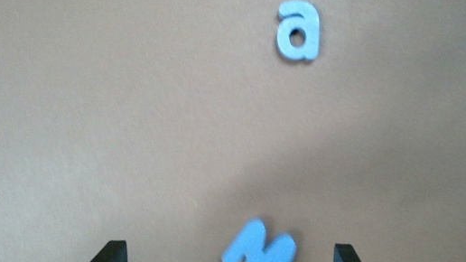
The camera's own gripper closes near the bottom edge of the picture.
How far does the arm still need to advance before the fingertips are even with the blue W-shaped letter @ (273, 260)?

That'd be 3.4 centimetres.

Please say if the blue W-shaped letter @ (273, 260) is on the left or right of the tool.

The answer is right.

